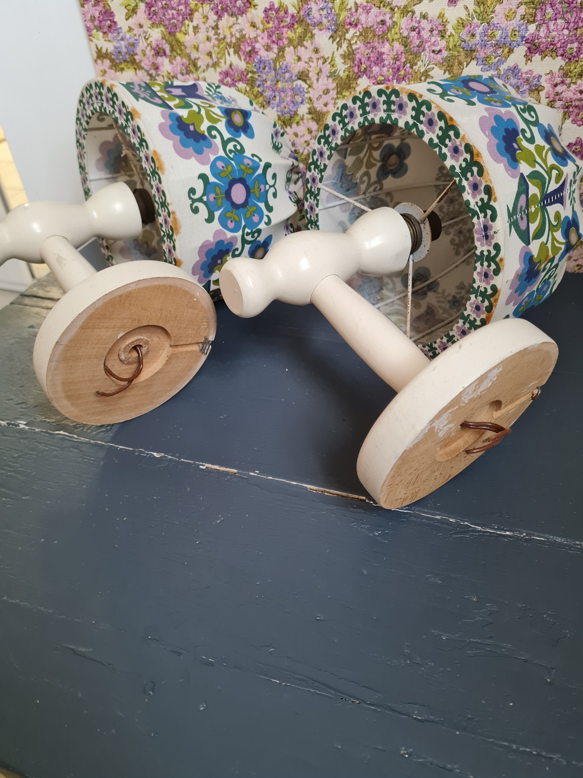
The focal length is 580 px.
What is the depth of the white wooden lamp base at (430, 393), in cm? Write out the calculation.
Endpoints: (284, 236), (461, 470)
True size ≈ 19.3 cm
Apparent size = √((461 - 284)² + (470 - 236)²) = 293 px
Depth = focal length × true size / apparent size = 580 × 19.3 / 293 = 38.2 cm
